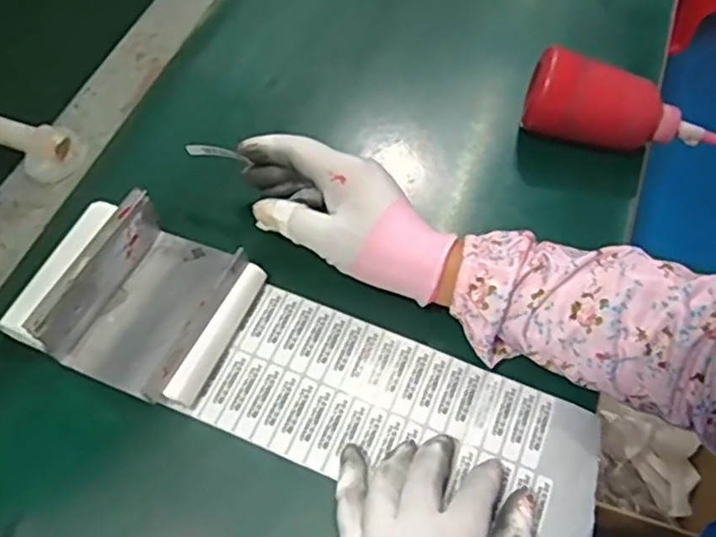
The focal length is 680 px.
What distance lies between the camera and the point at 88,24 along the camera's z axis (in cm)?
149.7

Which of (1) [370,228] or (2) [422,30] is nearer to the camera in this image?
(1) [370,228]

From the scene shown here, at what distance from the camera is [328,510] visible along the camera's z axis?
0.398m

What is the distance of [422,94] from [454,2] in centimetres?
11.7

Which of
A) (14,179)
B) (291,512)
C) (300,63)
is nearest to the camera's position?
(291,512)

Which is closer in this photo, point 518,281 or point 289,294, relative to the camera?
point 518,281

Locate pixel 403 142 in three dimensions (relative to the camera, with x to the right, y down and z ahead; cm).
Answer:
(3.6, -10.0, 53.9)

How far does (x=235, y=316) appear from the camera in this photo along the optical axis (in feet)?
1.482

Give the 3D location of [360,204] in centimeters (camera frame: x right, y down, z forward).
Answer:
(0.2, -4.1, 43.2)

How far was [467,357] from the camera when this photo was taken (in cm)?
44.7

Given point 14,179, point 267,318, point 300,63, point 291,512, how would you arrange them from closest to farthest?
point 291,512 < point 267,318 < point 14,179 < point 300,63

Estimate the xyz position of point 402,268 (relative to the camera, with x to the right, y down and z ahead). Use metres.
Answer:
(0.029, 0.000, 0.432)

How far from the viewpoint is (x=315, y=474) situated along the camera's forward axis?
40.9 cm

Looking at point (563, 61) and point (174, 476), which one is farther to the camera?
point (563, 61)

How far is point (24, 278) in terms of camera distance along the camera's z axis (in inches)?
18.31

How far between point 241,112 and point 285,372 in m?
0.229

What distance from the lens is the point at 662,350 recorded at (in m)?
0.388

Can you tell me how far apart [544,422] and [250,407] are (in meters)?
0.185

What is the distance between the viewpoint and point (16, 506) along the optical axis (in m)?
0.400

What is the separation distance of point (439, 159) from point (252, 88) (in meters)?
0.170

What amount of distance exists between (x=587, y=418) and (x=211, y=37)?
0.441 metres

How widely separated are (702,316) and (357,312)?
21.4 cm

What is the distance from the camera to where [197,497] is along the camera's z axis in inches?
15.75
